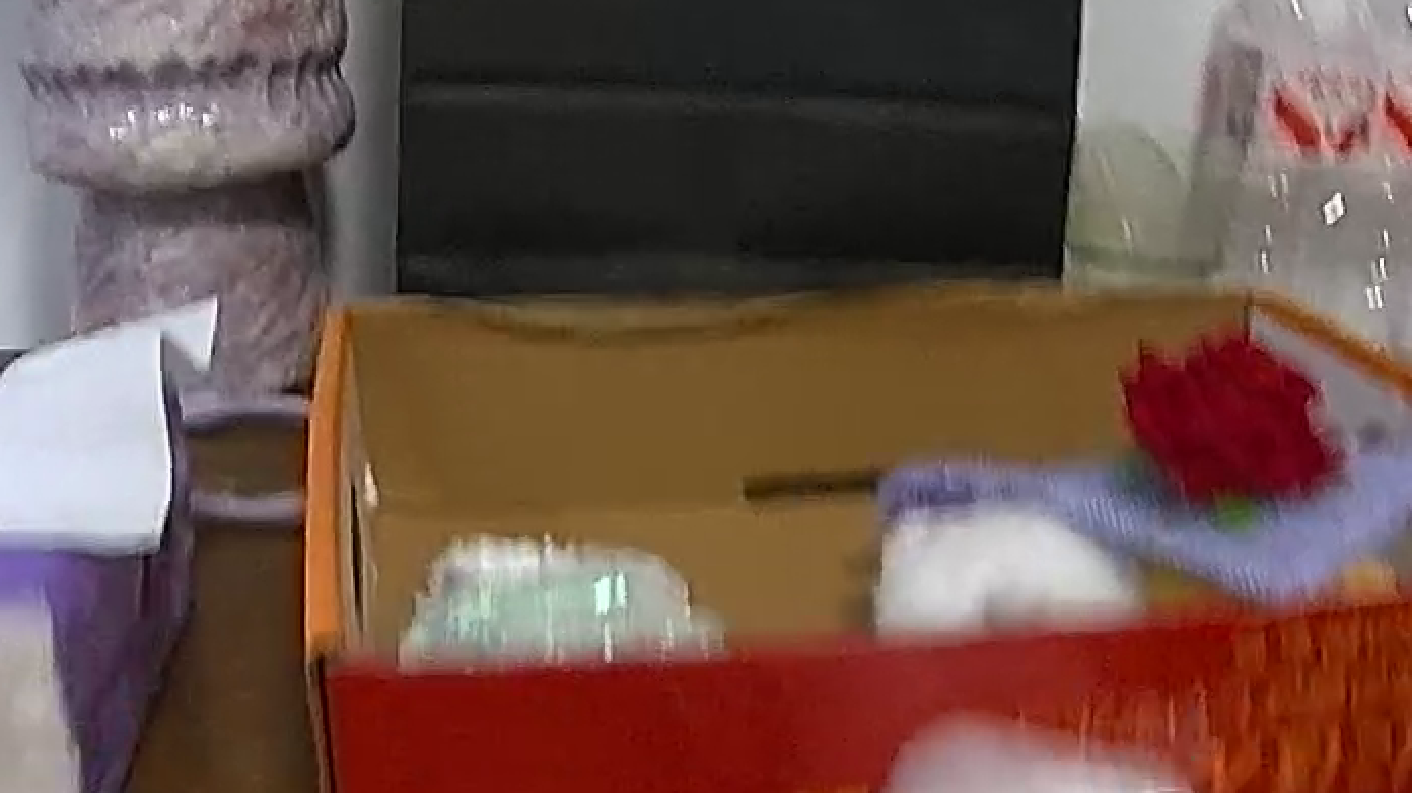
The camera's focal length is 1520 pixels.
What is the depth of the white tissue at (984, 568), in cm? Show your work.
Physical size ~ 6.0 cm
Opposite edges: (880, 576), (1123, 559)
Size in the image = sqrt((1123 - 880)**2 + (576 - 559)**2) = 244 px
Distance from the camera = focal length * physical size / size in the image = 1520 * 6.0 / 244 = 37.4 cm
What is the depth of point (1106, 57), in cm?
66.3
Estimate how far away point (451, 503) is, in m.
0.50
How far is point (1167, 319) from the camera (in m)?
0.52
